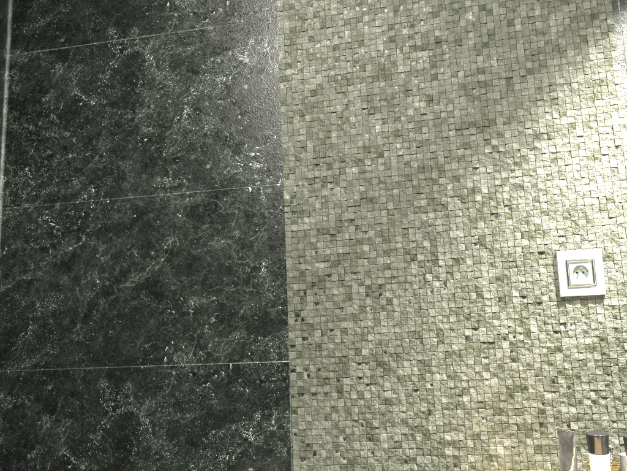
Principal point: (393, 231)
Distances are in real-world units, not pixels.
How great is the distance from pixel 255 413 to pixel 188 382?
0.78 ft

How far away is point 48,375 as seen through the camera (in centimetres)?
175

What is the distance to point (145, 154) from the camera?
5.88 ft

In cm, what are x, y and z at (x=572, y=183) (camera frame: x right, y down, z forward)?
(52, -14, 154)

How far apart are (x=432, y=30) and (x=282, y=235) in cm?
79

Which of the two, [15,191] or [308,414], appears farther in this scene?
[15,191]

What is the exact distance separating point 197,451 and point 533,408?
3.32 feet

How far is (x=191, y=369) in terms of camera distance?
1.67 m

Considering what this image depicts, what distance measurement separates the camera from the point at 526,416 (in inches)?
58.4

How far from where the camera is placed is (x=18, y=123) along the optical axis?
6.21 ft

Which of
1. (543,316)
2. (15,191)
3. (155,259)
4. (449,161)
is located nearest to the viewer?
(543,316)

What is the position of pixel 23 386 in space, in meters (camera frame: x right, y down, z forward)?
(-1.22, 0.51, 1.76)

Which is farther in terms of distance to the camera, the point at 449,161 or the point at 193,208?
the point at 193,208

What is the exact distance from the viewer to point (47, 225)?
71.7 inches

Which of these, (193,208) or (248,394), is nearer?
(248,394)

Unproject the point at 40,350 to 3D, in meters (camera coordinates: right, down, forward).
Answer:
(-1.16, 0.39, 1.76)

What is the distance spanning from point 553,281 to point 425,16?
90cm

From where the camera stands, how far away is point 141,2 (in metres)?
1.87

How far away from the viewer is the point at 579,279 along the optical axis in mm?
1505

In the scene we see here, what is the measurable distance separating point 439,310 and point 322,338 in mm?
362

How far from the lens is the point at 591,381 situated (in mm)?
1467

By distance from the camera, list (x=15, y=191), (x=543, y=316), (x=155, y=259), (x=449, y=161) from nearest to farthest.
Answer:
1. (x=543, y=316)
2. (x=449, y=161)
3. (x=155, y=259)
4. (x=15, y=191)

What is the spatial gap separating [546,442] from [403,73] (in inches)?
45.6
